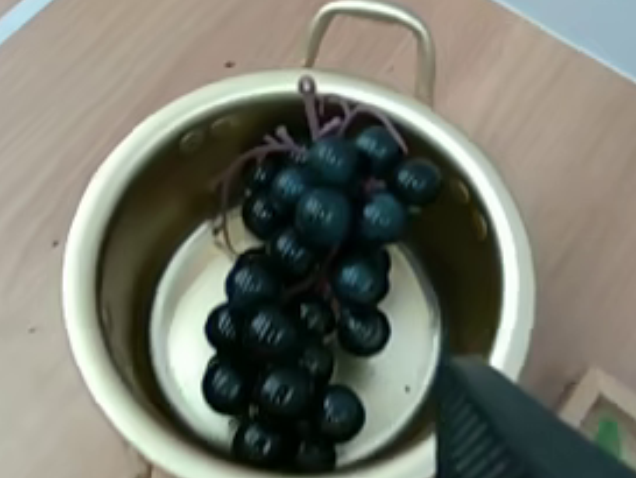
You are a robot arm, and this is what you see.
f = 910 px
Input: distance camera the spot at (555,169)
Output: The depth is 423 mm.
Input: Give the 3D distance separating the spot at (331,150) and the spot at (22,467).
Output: Best guess: 174 mm.
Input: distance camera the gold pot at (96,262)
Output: Depth: 325 mm.
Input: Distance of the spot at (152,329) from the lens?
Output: 376 mm, roughly.
